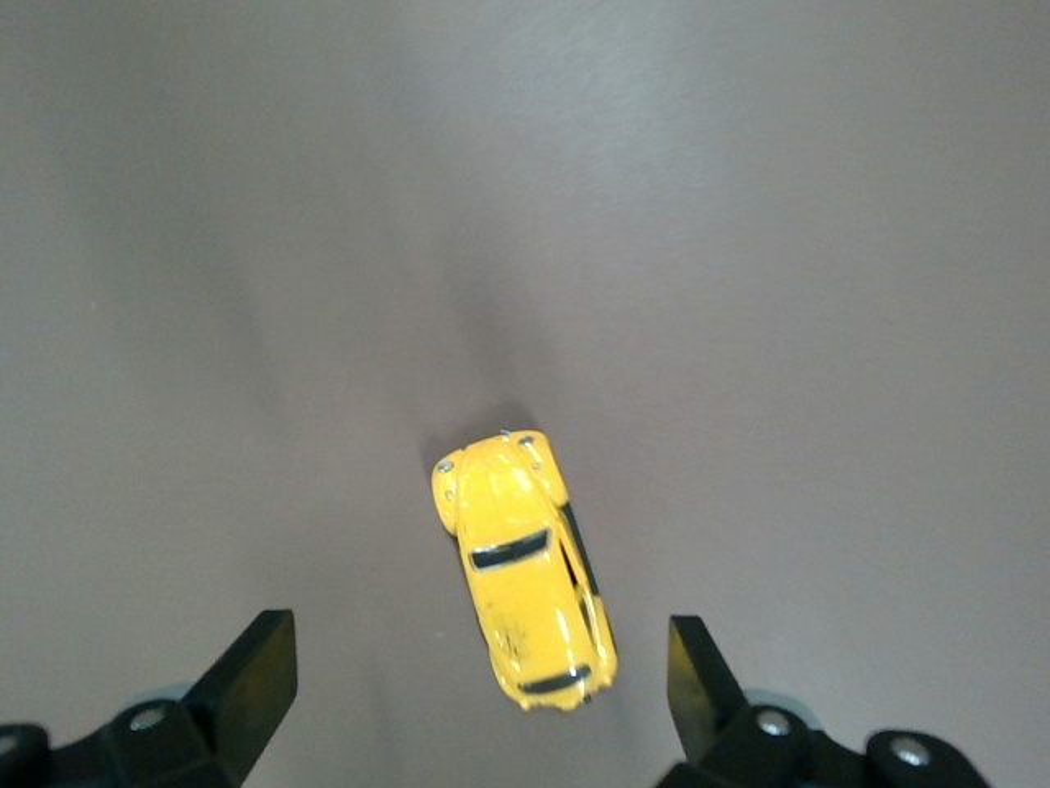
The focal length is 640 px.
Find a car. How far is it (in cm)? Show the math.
Location: (520, 565)
Endpoints: (481, 441), (574, 707)
Size in pixels = sqrt((574 - 481)^2 + (707 - 441)^2) = 282 px
Actual size ≈ 9.9 cm
Distance = focal length * actual size / size in pixels = 640 * 9.9 / 282 = 22.5 cm
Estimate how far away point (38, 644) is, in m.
0.26
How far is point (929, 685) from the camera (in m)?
0.25
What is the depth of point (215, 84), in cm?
24.9
